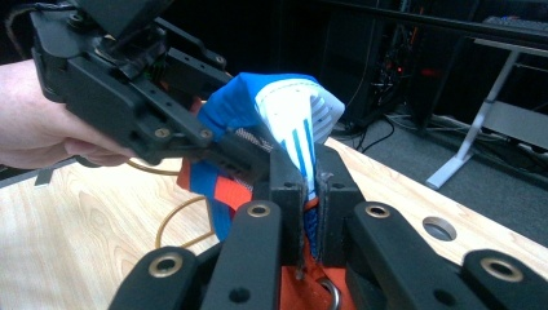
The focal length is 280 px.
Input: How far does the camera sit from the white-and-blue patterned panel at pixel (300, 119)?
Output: 0.101 meters
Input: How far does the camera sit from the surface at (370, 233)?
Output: 0.062 meters
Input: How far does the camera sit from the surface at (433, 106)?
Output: 1.553 meters
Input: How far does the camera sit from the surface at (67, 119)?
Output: 0.142 meters
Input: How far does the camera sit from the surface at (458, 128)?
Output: 1.807 meters
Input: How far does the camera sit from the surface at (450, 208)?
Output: 0.481 meters
